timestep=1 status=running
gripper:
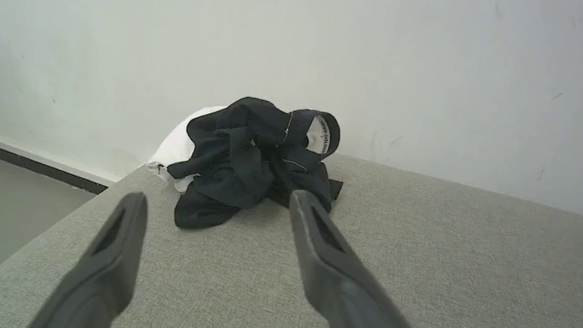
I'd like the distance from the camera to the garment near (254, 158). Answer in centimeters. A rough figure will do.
35 centimetres
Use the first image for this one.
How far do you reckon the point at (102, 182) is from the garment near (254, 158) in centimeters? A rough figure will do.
83 centimetres
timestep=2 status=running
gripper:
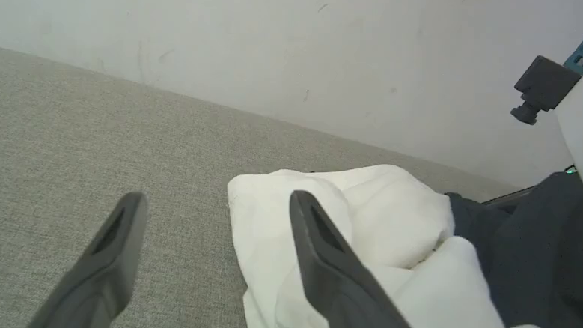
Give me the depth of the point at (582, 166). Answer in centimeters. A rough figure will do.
24 centimetres
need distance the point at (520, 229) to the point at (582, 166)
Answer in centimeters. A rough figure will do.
7 centimetres
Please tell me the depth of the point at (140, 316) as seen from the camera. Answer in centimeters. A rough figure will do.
18 centimetres
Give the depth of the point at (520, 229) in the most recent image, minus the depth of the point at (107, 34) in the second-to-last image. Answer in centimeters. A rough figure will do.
-58 centimetres
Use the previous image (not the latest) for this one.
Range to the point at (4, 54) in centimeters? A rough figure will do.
91 centimetres
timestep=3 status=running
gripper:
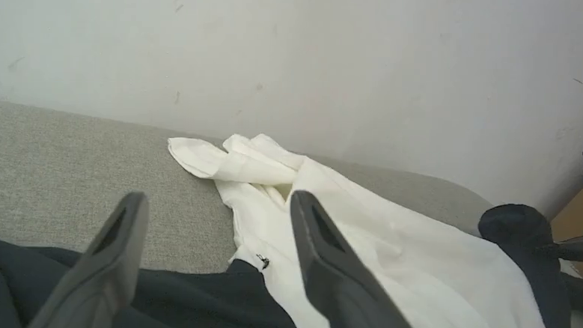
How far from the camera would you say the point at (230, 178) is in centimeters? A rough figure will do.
34 centimetres
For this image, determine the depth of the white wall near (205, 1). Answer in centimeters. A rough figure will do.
49 centimetres
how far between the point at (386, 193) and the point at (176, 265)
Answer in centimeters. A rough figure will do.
34 centimetres
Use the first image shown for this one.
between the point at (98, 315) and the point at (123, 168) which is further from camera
The point at (123, 168)
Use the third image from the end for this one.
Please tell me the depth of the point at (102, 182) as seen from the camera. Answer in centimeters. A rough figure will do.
101 centimetres
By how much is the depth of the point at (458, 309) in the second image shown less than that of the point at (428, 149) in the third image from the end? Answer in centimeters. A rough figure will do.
56 centimetres
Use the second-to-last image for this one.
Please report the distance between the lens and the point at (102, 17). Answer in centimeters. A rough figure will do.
49 centimetres
